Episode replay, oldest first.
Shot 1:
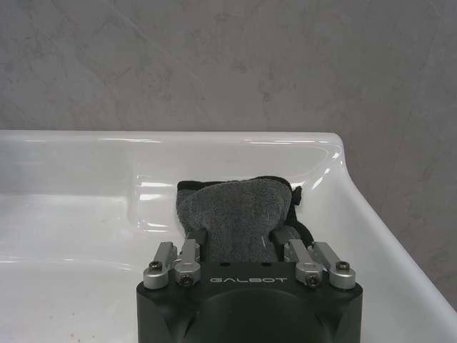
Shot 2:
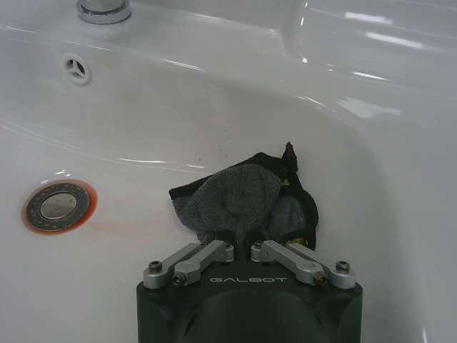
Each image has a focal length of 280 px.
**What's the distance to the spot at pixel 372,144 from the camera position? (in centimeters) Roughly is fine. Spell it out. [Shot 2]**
Twenty-two centimetres

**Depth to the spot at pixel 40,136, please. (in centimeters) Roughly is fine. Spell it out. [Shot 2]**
Thirty centimetres

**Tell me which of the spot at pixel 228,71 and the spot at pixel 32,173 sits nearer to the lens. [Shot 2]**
The spot at pixel 228,71

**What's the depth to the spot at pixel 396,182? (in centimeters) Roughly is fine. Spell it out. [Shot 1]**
Thirty-three centimetres

